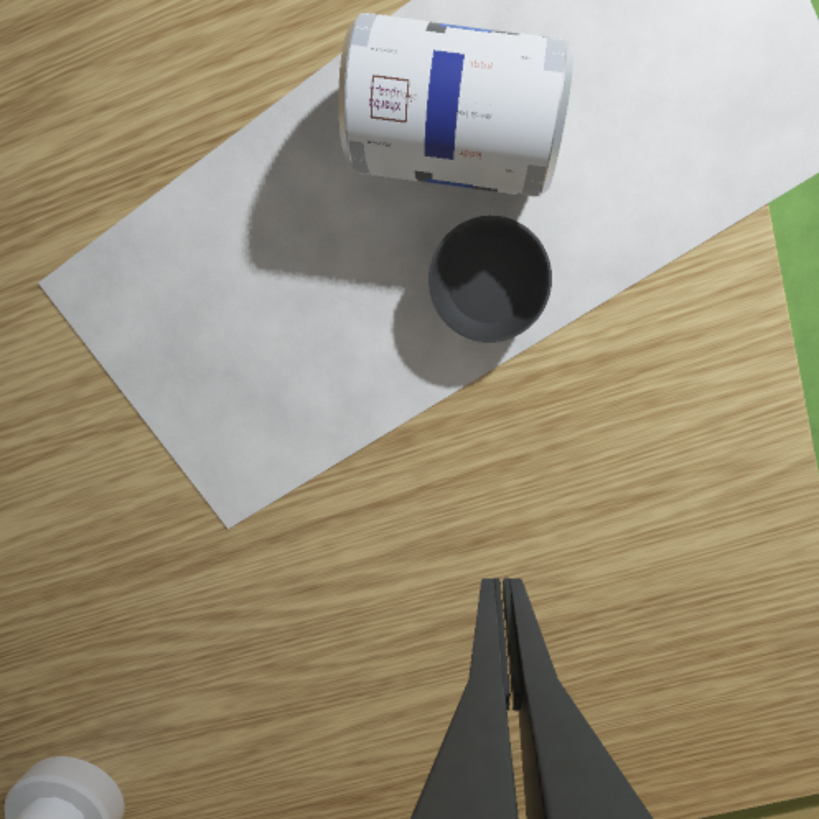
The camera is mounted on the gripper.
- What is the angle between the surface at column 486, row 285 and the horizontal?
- 0 degrees
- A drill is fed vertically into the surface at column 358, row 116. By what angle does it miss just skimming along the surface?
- 64 degrees
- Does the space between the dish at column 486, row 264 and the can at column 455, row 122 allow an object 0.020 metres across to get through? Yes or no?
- no
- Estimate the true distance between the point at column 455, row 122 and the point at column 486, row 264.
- 0.095 metres
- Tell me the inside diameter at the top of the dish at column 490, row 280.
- 0.069 metres
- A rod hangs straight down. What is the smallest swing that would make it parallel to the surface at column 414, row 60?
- 74 degrees
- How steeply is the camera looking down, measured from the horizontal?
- 74 degrees
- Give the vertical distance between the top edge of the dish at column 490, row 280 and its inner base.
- 0.024 metres
